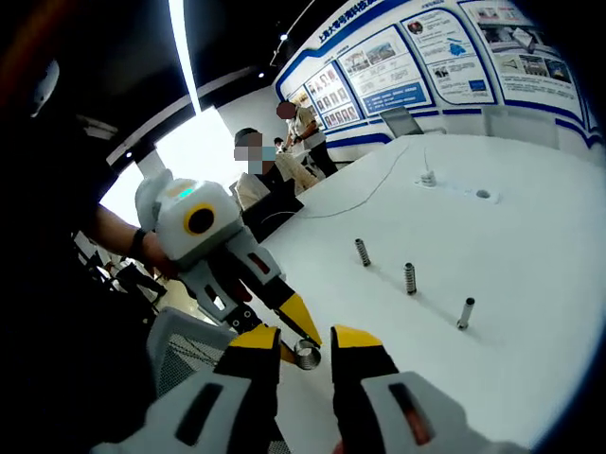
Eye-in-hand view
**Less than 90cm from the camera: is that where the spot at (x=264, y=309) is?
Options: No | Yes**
Yes

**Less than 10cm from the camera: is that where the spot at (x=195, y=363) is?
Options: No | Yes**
No

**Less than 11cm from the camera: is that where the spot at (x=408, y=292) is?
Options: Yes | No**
No

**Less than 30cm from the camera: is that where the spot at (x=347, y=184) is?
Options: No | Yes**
No

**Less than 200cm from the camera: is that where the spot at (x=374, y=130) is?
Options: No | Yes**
No

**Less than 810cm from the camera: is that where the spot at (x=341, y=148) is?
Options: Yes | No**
Yes

